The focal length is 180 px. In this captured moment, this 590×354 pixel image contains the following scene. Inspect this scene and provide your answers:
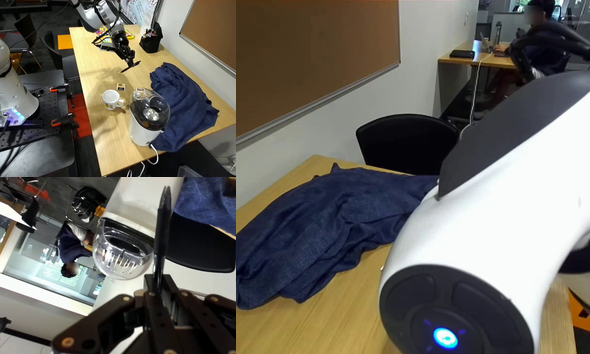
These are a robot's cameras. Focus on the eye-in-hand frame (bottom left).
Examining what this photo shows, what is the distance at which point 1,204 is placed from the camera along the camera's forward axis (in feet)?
7.695

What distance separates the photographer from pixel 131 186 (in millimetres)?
344

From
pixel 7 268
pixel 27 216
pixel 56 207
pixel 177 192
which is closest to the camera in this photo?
pixel 177 192

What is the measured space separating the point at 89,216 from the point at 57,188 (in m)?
0.872

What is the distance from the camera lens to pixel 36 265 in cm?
518.7

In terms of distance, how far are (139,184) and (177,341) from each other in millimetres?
327

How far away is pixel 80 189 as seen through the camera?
253.6 centimetres

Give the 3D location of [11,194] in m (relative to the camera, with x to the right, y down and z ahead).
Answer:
(-1.631, -1.096, 2.832)

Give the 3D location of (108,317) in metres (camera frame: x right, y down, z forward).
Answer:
(-0.005, 0.029, 0.101)

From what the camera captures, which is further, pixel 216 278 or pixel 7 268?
pixel 7 268

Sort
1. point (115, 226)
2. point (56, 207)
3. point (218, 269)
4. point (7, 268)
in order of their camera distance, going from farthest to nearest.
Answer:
point (7, 268)
point (56, 207)
point (218, 269)
point (115, 226)

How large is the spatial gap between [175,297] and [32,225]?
3285mm

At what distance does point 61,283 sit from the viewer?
17.179 ft

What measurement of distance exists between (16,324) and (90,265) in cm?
224.5

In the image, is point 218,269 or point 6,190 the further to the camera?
point 6,190

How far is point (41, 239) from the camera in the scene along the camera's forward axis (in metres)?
5.132

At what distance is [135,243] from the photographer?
324mm

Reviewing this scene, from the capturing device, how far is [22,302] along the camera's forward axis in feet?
12.675

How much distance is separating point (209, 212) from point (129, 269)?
0.972ft

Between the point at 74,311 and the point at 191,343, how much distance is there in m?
4.749

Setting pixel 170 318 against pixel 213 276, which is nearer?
pixel 170 318

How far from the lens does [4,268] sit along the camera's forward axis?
5112 millimetres

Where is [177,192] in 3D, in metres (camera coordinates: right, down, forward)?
(0.126, -0.154, 0.379)
